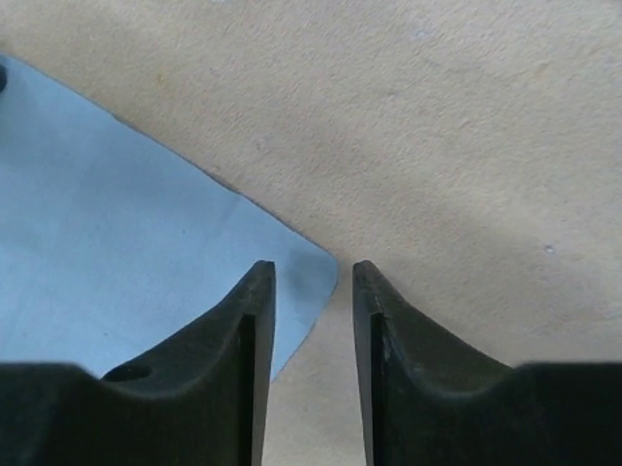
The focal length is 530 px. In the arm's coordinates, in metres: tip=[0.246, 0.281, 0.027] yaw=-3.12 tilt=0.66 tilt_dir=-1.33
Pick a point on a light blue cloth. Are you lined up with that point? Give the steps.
Light blue cloth: pixel (67, 239)
Spot straight below the gripper: (323, 254)
Offset right in the image ~ -0.088 m
Offset up in the image ~ 0.002 m
Image right, in the arm's axes = (cos(yaw), sin(yaw)) = (cos(-3.12), sin(-3.12)) = (-1.000, -0.022)
Image up, in the arm's axes = (-sin(yaw), cos(yaw)) = (0.022, -1.000)
Move = offset right * image right + offset up * image up = -0.088 * (-1.000, -0.022) + 0.002 * (0.022, -1.000) = (0.088, 0.000) m
Goal = tip + move = (0.246, 0.281) + (0.088, 0.000) = (0.334, 0.281) m
Distance to move = sqrt(0.088**2 + 0.000**2) = 0.088 m
Lined up (within 0.02 m)? 0.088 >= 0.02, so no
